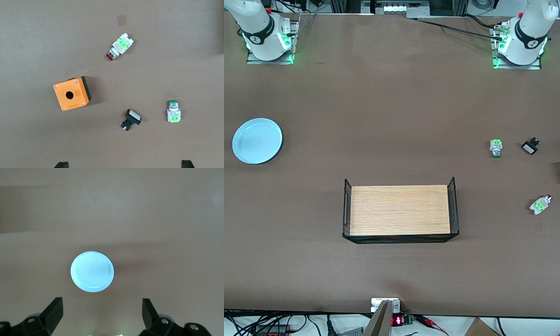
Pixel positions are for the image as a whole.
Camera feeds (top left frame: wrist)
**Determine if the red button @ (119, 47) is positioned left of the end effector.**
yep

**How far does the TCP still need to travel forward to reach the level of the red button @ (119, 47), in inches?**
Still 14.9 inches.

